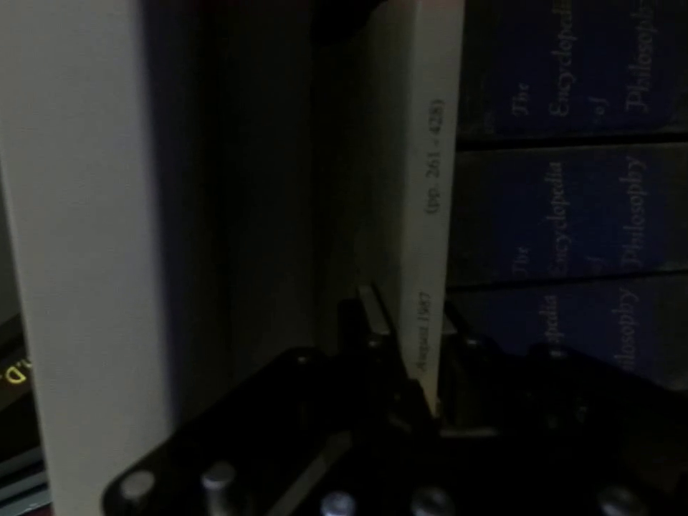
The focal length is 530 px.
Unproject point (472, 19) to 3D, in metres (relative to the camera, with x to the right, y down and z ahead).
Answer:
(0.040, -0.074, 0.166)

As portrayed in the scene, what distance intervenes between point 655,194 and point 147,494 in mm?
192

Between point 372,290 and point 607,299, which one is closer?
point 372,290

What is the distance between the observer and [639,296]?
0.200m

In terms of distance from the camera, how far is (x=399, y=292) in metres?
0.130

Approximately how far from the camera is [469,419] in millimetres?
115

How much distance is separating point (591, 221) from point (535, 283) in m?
0.029

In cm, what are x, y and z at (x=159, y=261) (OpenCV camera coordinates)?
(-3.3, 0.1, 9.2)

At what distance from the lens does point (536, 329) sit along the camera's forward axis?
194 mm

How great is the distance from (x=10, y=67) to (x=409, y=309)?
9.5 cm

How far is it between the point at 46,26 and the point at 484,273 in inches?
5.96

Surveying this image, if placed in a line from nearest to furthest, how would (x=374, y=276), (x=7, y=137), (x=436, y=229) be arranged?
1. (x=7, y=137)
2. (x=436, y=229)
3. (x=374, y=276)

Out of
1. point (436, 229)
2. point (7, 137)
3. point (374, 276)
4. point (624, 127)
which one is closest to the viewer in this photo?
point (7, 137)

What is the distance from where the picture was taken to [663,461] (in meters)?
0.107

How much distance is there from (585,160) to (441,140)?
0.091m

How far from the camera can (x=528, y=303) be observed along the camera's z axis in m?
0.192

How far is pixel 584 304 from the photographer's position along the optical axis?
0.196m

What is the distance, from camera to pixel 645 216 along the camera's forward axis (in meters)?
0.196

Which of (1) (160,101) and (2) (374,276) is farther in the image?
(2) (374,276)

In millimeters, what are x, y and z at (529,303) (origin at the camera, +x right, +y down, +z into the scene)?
(66, 16, 192)

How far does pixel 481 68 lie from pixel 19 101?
0.440 ft

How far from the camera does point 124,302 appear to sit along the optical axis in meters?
0.092
